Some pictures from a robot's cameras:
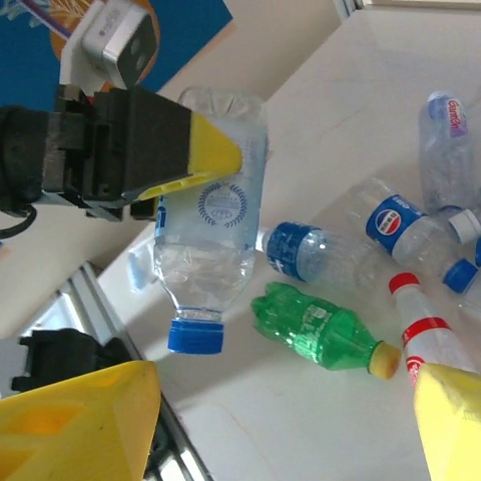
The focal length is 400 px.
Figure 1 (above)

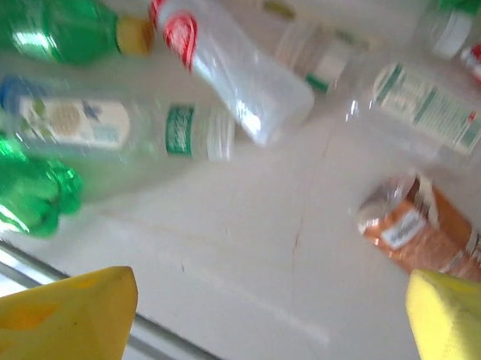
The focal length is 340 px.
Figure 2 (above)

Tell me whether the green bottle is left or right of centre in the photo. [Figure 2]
Left
